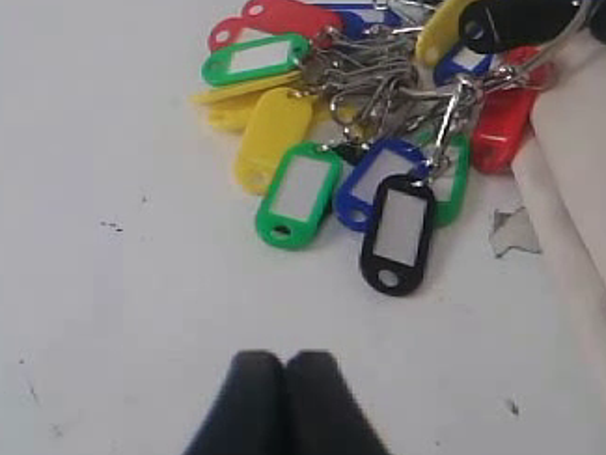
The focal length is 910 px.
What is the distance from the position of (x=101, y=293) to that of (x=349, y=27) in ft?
0.536

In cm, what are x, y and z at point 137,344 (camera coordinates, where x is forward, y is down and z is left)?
(28.7, 3.6, 5.2)

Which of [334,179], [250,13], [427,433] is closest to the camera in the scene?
[427,433]

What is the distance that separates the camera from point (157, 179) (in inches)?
13.35

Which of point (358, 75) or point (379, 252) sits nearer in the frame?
point (379, 252)

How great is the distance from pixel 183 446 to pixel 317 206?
9.6 cm

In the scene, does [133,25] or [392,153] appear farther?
[133,25]

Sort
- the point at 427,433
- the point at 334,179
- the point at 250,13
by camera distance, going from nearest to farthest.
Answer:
the point at 427,433, the point at 334,179, the point at 250,13

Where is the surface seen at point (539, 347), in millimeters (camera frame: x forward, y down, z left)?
(283, 36, -71)

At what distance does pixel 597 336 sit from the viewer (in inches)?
10.74

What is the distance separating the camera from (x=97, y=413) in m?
0.271

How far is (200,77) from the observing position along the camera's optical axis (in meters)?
0.381

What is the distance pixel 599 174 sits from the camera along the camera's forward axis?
29.7cm

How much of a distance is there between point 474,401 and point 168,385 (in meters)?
0.090

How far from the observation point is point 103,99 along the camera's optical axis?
0.374 m

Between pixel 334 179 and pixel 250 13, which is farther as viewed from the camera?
pixel 250 13

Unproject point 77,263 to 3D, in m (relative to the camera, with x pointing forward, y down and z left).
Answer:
(0.311, 0.012, 0.077)

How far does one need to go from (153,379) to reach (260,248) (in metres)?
0.060

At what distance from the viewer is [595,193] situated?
29.4 cm

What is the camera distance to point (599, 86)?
0.320 m

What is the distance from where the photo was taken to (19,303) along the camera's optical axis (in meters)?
0.300

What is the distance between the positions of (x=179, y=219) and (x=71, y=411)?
0.081 meters

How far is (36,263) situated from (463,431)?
15.1 centimetres
